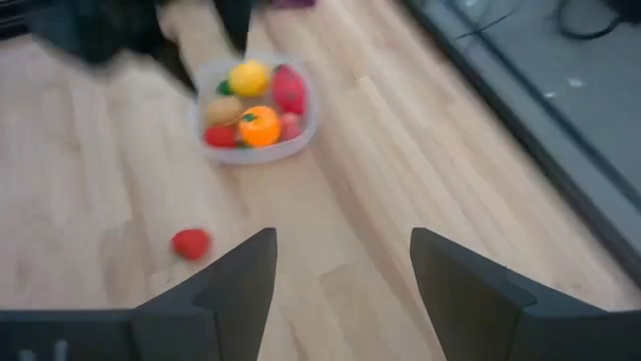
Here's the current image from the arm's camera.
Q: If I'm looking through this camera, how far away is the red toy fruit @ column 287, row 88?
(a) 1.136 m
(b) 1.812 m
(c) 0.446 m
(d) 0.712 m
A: (c) 0.446 m
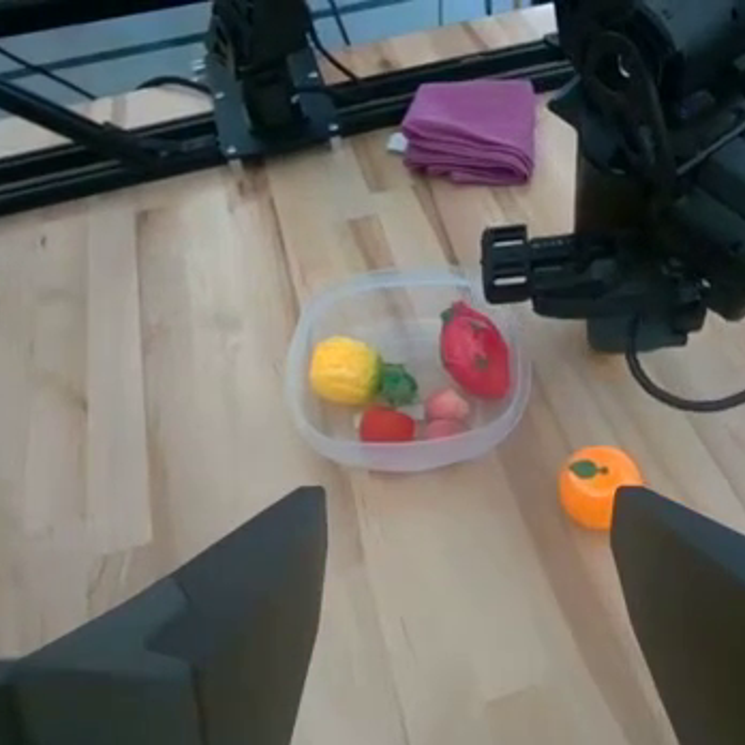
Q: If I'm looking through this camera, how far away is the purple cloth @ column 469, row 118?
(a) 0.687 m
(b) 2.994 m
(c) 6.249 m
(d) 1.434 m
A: (a) 0.687 m
